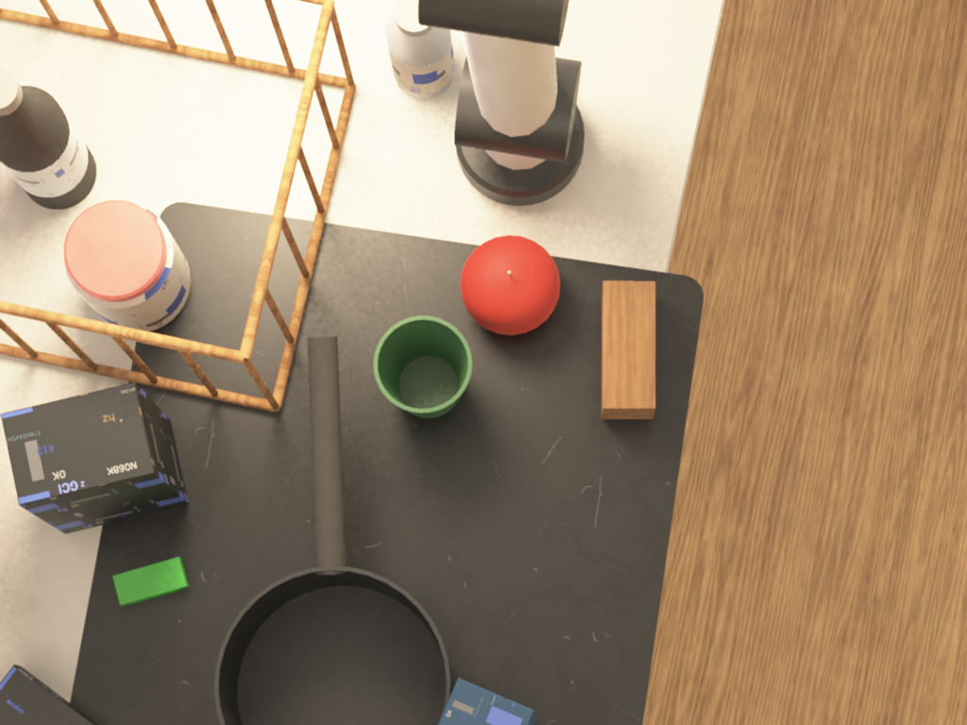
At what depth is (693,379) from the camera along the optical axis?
8.622ft

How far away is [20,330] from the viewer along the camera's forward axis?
1.980 metres

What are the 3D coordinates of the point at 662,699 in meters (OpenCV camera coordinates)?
(0.180, 0.339, 2.570)

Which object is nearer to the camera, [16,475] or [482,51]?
[482,51]

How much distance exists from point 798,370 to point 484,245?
778 millimetres

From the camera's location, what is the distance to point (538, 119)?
5.966 ft

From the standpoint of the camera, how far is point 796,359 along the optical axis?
2629 mm

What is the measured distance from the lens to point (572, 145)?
1960 mm

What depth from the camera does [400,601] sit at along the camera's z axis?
1918mm

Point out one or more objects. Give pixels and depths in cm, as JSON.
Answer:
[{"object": "box", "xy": [94, 459], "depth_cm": 178.3}, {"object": "cup", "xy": [423, 365], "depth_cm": 196.2}]

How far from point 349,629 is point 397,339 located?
224 millimetres

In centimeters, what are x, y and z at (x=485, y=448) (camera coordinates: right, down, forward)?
(0.2, 6.6, 195.3)

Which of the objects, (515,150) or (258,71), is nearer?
(515,150)

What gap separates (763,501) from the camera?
2.603 metres

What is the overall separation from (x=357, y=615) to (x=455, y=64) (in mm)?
441

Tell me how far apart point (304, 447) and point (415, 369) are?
0.105 m

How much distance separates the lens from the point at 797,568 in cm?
259.0

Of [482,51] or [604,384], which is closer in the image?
[482,51]
